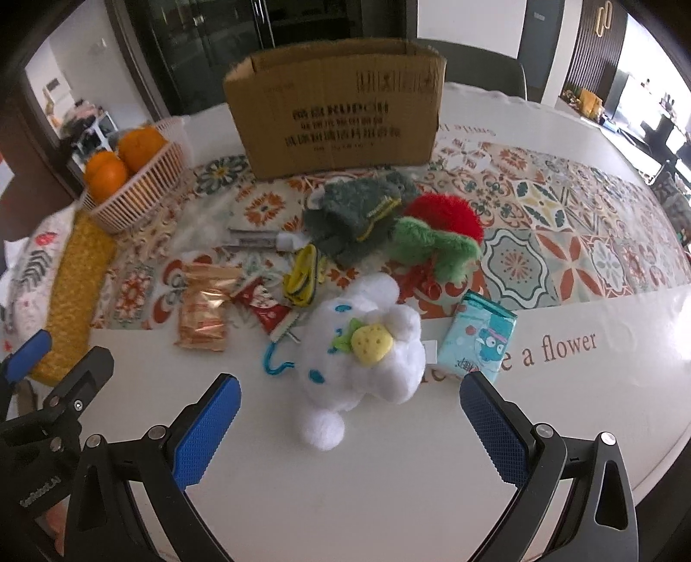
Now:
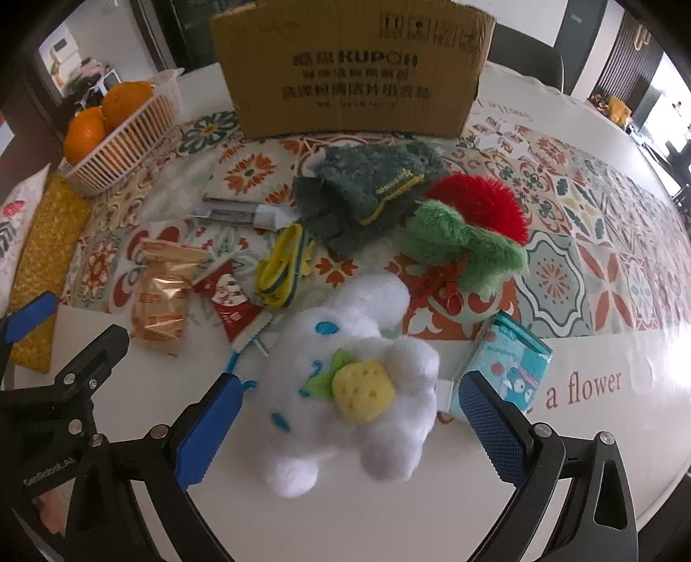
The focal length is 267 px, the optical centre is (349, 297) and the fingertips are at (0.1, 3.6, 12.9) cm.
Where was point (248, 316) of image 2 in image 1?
[280, 314]
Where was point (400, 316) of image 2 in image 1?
[393, 302]
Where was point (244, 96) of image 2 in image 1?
[255, 146]
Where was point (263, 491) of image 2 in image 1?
[300, 454]
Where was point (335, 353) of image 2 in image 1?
[350, 321]
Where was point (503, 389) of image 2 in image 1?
[477, 344]
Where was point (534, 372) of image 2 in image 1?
[501, 331]
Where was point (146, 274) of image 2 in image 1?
[189, 291]
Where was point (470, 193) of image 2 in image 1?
[434, 208]
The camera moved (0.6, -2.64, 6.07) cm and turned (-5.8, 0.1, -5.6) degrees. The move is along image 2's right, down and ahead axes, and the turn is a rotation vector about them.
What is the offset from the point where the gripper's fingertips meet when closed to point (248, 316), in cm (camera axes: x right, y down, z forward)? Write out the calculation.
In image 1: (280, 314)
Lens distortion: small
Without the rotation = (280, 314) rotated by (5.8, -0.1, 5.6) degrees = (279, 280)
Disparity in y = 280 - 316 = -36 px
Pixels from centre = 280 - 297 = -17 px
Depth = (focal length * move down - pixels from centre * move ahead) / disparity = (267 * (-2.64) - (-17) * 6.07) / (-36) = (-704.88 - (-103.19)) / (-36) = -601.69 / (-36) = 16.7 cm
Right of the camera: about -6.7 cm
Down from the camera: about 1.3 cm
Offset = (right, down, depth) - fingertips = (-6.7, 1.3, 16.7) - (0.1, 3.6, 12.9) = (-6.8, -2.3, 3.8) cm
Between the fingers? no
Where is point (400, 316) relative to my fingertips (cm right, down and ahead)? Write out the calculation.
In image 1: (393, 302)
Lens distortion: small
Without the rotation = (393, 302) rotated by (5.8, -0.1, 5.6) degrees = (393, 279)
Disparity in y = 279 - 316 = -37 px
Pixels from centre = 279 - 297 = -18 px
Depth = (focal length * move down - pixels from centre * move ahead) / disparity = (267 * (-2.64) - (-18) * 6.07) / (-37) = (-704.88 - (-109.26)) / (-37) = -595.62 / (-37) = 16.1 cm
Right of the camera = (x - centre x) * depth / focal length = (400 - 349) * 16.1 / 267 = 3.1 cm
Down from the camera = (y - centre y) * depth / focal length = (316 - 297) * 16.1 / 267 = 1.1 cm
Offset = (right, down, depth) - fingertips = (3.1, 1.1, 16.1) - (0.1, 3.6, 12.9) = (3.0, -2.5, 3.2) cm
Between the fingers? no
